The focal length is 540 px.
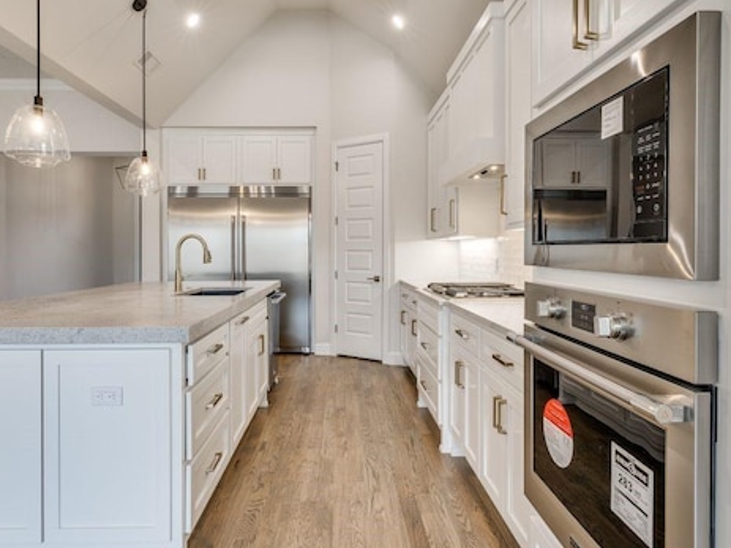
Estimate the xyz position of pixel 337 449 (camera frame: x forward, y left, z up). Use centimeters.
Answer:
(311, 17, -101)

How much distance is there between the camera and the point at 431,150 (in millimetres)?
5099

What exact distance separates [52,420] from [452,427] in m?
1.97

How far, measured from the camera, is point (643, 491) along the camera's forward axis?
1012 millimetres

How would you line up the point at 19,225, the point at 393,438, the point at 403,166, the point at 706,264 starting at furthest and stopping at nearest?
the point at 19,225 > the point at 403,166 > the point at 393,438 > the point at 706,264

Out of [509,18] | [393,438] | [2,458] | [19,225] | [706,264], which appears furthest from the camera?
[19,225]

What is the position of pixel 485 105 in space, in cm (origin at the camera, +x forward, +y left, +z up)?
(292, -64, 91)

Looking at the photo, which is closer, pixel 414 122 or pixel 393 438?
pixel 393 438

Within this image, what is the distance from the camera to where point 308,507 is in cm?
239

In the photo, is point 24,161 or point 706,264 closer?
point 706,264

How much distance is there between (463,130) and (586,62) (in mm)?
2309

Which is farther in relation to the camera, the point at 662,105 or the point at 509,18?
the point at 509,18

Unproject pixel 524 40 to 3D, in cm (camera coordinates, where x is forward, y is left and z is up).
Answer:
(236, -68, 101)

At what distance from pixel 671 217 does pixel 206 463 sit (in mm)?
1913

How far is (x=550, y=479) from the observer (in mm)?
1433

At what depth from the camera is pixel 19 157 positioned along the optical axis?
259cm

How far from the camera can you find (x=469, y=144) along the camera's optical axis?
10.4ft

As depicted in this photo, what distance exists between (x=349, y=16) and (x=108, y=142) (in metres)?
3.04

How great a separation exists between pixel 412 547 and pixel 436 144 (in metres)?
3.50

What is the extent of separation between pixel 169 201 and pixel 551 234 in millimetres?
5282

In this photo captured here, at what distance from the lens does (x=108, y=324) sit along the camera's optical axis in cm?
182

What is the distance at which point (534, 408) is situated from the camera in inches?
60.1

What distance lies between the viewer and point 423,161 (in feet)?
18.2
